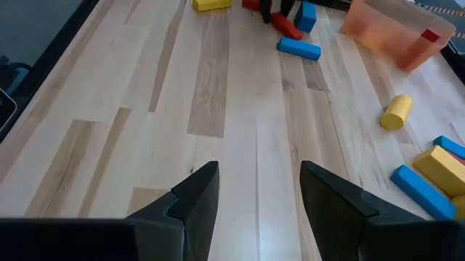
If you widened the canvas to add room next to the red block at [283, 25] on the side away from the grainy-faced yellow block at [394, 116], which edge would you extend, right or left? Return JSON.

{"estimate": "left"}

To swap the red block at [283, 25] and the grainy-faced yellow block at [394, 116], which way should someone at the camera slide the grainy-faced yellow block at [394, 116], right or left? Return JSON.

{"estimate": "left"}

